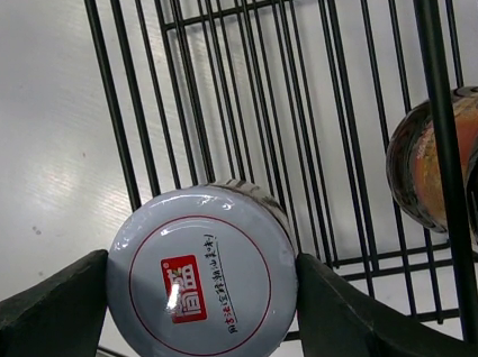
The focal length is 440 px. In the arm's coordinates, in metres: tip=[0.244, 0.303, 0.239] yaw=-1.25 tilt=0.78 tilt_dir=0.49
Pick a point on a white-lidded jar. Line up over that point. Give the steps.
White-lidded jar: pixel (203, 281)
Going straight down, the gripper lands at: (201, 262)
Offset right in the picture ≈ 0.003 m
Offset up in the picture ≈ -0.004 m
Picture right, in the arm's axes = (cos(yaw), sin(yaw)) = (cos(-1.25), sin(-1.25)) = (0.315, -0.949)
Picture up, in the arm's axes = (-sin(yaw), cos(yaw)) = (0.949, 0.315)
Move = offset right * picture right + offset up * picture up = 0.003 * (0.315, -0.949) + (-0.004) * (0.949, 0.315) = (-0.003, -0.004) m
New position = tip + move = (0.244, 0.303) + (-0.003, -0.004) = (0.241, 0.299) m
Length of the move = sqrt((-0.003)^2 + (-0.004)^2) = 0.005 m
Already lined up (within 0.02 m)? 0.005 < 0.02, so yes
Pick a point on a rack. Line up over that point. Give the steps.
Rack: pixel (186, 75)
Going straight down, the gripper lands at: (201, 262)
Offset right in the picture ≈ -0.055 m
Offset up in the picture ≈ 0.100 m
Picture right, in the arm's axes = (cos(yaw), sin(yaw)) = (cos(-1.25), sin(-1.25)) = (0.315, -0.949)
Picture up, in the arm's axes = (-sin(yaw), cos(yaw)) = (0.949, 0.315)
Move = offset right * picture right + offset up * picture up = -0.055 * (0.315, -0.949) + 0.100 * (0.949, 0.315) = (0.078, 0.084) m
New position = tip + move = (0.244, 0.303) + (0.078, 0.084) = (0.322, 0.387) m
Length of the move = sqrt(0.078^2 + 0.084^2) = 0.115 m
Already lined up (within 0.02 m)? 0.115 >= 0.02, so no
